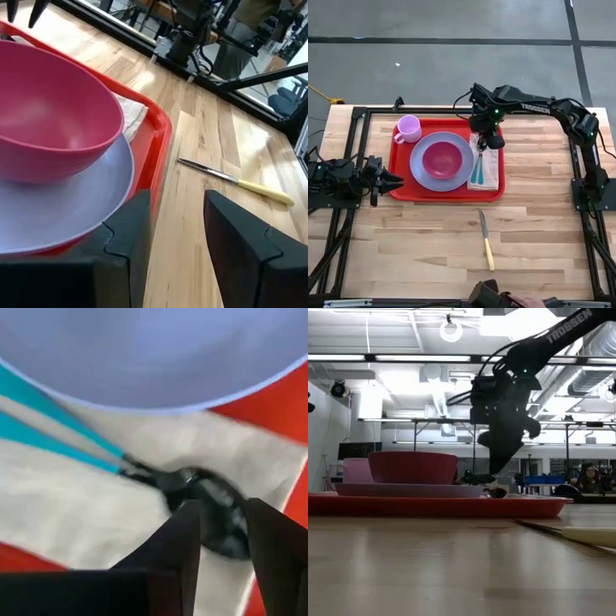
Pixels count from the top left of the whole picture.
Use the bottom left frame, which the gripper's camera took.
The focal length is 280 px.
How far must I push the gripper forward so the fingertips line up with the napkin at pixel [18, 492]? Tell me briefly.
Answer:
2.2 inches from the fingertips.
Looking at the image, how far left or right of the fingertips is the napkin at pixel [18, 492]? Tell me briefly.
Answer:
4.7 inches left, more or less.
